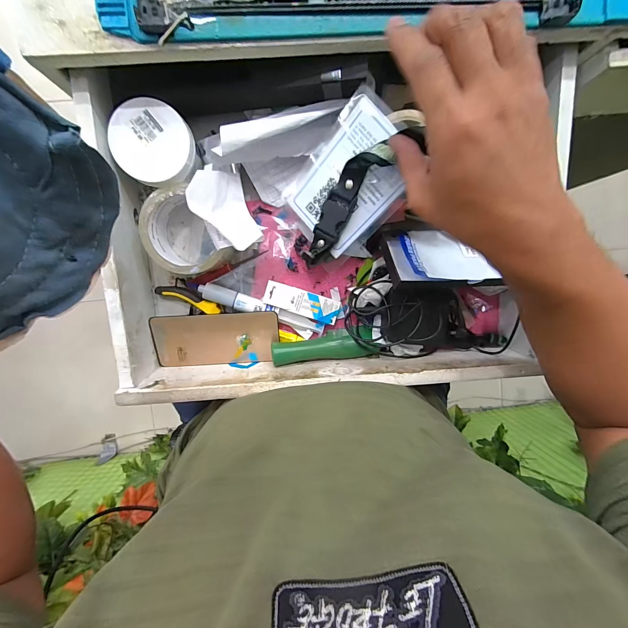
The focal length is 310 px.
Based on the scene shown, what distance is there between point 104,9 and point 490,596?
47.6 cm

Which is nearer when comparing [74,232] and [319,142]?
[74,232]

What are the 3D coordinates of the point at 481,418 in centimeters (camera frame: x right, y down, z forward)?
(56.6, 35.3, 103.3)

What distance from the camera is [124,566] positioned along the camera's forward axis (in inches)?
7.23

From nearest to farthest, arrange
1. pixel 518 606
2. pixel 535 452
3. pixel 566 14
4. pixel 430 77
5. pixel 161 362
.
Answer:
pixel 518 606 < pixel 430 77 < pixel 566 14 < pixel 161 362 < pixel 535 452

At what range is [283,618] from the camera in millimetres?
148

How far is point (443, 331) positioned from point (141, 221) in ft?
1.207

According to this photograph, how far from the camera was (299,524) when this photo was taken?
18.6cm

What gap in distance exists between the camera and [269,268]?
377mm

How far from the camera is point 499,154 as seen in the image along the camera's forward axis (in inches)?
7.19

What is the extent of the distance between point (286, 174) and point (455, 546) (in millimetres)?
369

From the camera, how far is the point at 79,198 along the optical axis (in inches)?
7.46

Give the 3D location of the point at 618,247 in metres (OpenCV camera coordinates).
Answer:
(1.359, -0.295, 1.364)

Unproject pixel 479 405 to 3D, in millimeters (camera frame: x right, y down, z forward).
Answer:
(601, 331, 1108)

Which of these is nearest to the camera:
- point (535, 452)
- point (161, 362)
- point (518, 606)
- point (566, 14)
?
point (518, 606)

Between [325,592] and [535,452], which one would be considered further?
[535,452]

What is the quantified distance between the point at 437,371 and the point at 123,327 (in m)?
0.344

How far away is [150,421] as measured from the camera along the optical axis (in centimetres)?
103.1

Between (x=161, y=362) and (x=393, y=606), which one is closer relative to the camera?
(x=393, y=606)

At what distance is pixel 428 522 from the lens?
0.625 feet

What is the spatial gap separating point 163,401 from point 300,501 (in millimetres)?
197

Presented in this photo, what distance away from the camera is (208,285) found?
372mm

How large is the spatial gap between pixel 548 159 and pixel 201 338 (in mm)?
372
